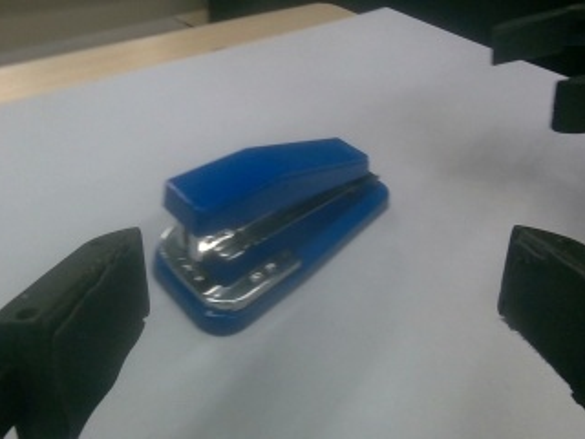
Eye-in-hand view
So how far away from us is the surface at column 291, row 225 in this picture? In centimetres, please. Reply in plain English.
From where the picture was taken, the surface at column 291, row 225 is about 18.7 cm away.
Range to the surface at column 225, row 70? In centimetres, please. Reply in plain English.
The depth at the surface at column 225, row 70 is 33.8 cm.
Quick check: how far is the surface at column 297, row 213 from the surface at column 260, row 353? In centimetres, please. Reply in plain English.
Measured in 3D, the distance from the surface at column 297, row 213 to the surface at column 260, row 353 is 6.6 cm.
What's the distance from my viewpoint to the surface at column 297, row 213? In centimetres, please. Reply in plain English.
The surface at column 297, row 213 lies at roughly 19.0 cm from the camera.
